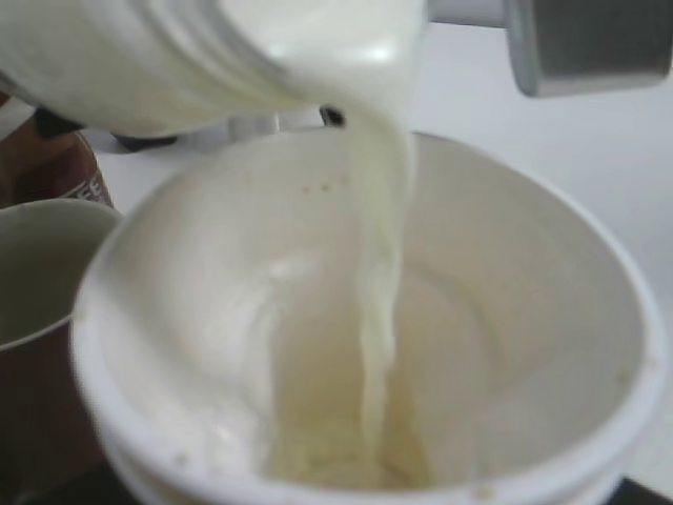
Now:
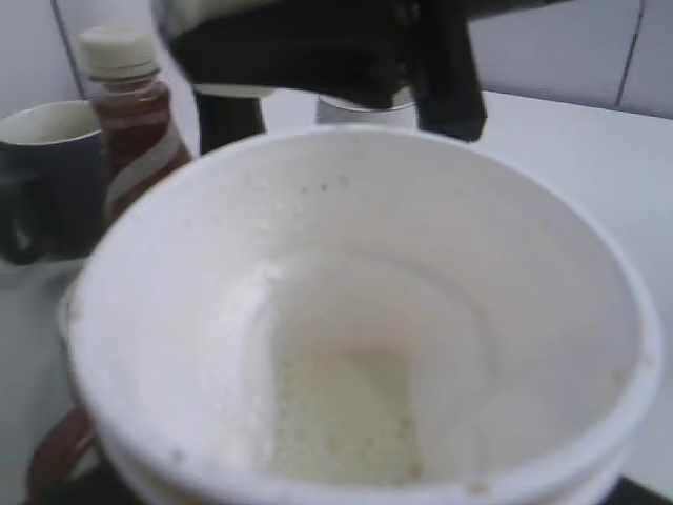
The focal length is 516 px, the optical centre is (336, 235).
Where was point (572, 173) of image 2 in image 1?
[494, 99]
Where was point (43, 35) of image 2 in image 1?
out of view
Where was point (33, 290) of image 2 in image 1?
out of view
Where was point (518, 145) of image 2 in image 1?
[441, 75]
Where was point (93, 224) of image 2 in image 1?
out of view
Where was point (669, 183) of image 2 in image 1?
[589, 101]
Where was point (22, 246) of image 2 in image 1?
out of view
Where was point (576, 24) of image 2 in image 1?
out of view
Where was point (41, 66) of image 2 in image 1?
out of view
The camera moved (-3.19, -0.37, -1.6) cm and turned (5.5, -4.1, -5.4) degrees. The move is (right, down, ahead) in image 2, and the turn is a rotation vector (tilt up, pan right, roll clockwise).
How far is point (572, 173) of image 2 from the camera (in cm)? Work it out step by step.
Same point in image 1: (494, 99)
Lens distortion: small
Without the rotation = (494, 99) rotated by (-5.5, 4.1, 5.4) degrees = (542, 165)
Parallax in x = 542 - 572 = -30 px
Pixels from centre = 542 - 336 = 206 px
Depth = (focal length · move right - pixels from centre · move ahead) / parallax = (516 · (-3.19) - 206 · (-1.6)) / (-30) = (-1646.04 - (-329.6)) / (-30) = -1316.44 / (-30) = 43.9 cm
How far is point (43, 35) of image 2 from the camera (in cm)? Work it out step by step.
Same point in image 1: out of view, so can't triangulate
Estimated depth ≈ 40.1 cm
